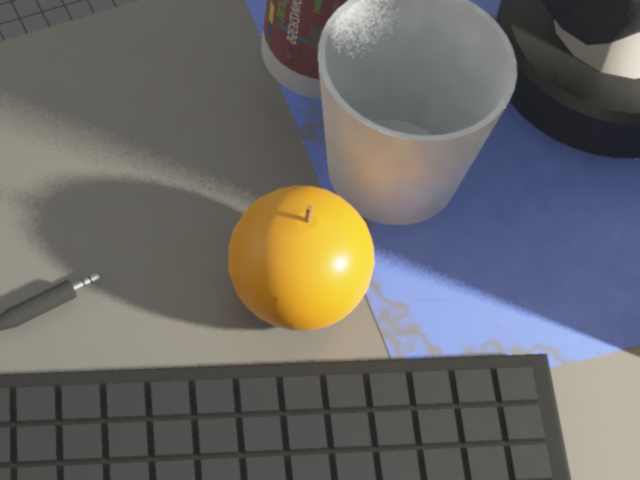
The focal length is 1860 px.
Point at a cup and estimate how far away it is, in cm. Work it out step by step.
Pixel: (413, 93)
Edge pixels: (323, 112), (501, 112)
Apparent span = 501 − 323 = 178 px
Physical span ≈ 8.0 cm
Distance from the camera = focal length × physical span / apparent span = 1860 × 8.0 / 178 = 83.6 cm
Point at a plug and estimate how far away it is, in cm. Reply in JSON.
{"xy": [43, 302], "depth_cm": 82.5}
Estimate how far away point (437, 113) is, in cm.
89.4
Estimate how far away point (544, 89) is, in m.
0.891
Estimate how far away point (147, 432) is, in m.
0.788
